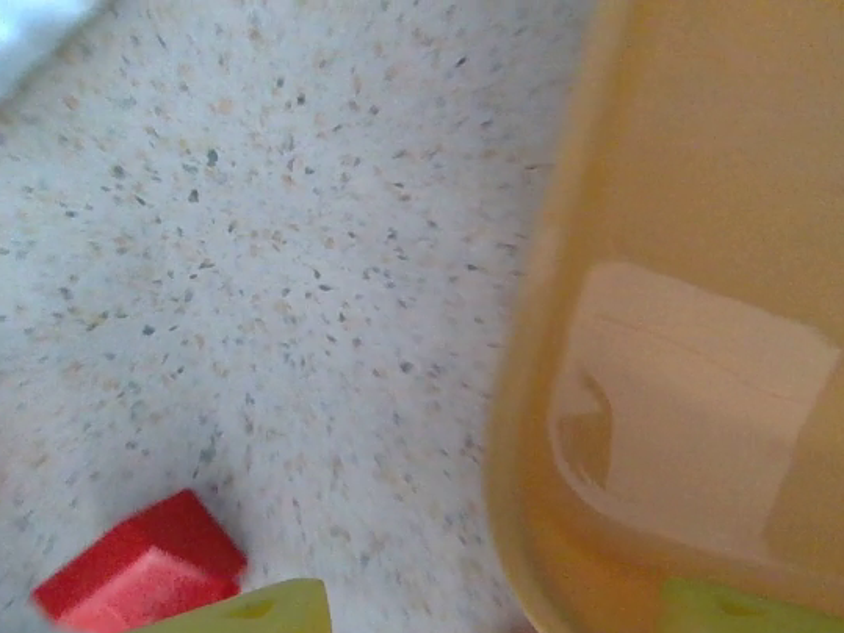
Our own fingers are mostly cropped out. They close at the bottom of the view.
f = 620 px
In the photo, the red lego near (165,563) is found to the left of the gripper.
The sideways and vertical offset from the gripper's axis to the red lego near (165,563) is 8.0cm to the left and 3.4cm down.
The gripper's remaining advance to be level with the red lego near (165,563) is 4.6cm.
